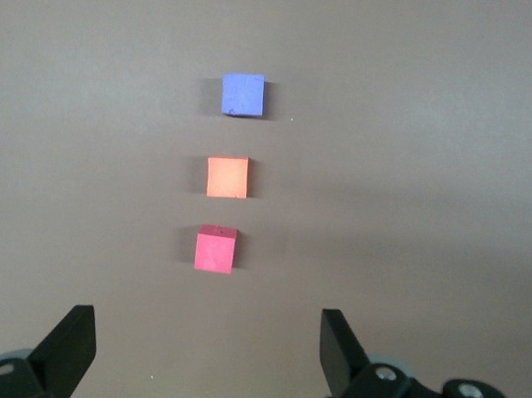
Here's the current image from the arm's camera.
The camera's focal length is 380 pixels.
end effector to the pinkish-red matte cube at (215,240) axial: 43.7 centimetres
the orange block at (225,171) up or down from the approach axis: up
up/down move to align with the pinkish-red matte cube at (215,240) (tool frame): down by 6.2 centimetres
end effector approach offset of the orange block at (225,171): 43.4 centimetres
